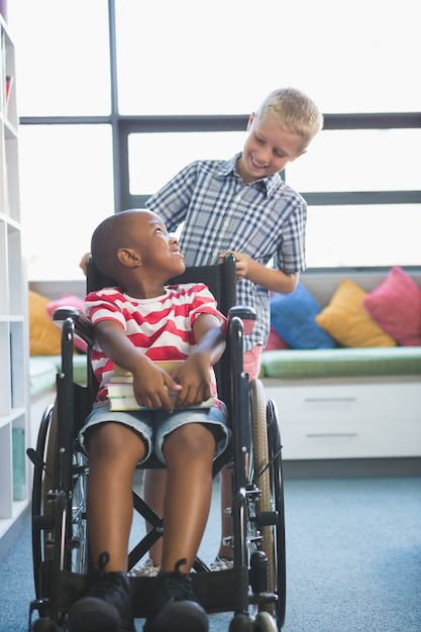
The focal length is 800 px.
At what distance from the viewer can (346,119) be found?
4.62 meters

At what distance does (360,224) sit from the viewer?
465 centimetres

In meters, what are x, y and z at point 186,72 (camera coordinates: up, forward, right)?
(1.38, 4.55, -0.14)

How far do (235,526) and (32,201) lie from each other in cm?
353

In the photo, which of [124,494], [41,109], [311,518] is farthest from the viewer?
[41,109]

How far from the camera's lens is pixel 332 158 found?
4.64 metres

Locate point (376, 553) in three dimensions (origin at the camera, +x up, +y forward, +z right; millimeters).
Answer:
(-729, 2459, 507)

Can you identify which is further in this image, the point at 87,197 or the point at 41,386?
the point at 87,197

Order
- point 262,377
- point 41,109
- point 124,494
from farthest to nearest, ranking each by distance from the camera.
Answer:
point 41,109 > point 262,377 > point 124,494

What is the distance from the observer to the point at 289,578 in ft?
7.32

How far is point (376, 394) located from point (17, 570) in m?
1.94

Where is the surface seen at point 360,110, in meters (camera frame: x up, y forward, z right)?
(1.18, 4.61, 0.86)

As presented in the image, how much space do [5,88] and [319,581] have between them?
1.88 meters

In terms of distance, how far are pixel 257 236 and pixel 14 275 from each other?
3.65 ft

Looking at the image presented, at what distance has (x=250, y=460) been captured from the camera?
1.74 m

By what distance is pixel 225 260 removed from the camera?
184 centimetres

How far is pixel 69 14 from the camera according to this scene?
4.50m

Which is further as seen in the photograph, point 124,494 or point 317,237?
point 317,237

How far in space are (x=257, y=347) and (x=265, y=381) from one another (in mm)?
1567

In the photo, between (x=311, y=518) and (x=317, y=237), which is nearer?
(x=311, y=518)

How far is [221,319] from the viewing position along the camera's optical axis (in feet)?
5.49

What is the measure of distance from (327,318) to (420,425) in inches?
30.1

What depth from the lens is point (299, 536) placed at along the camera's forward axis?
2691mm
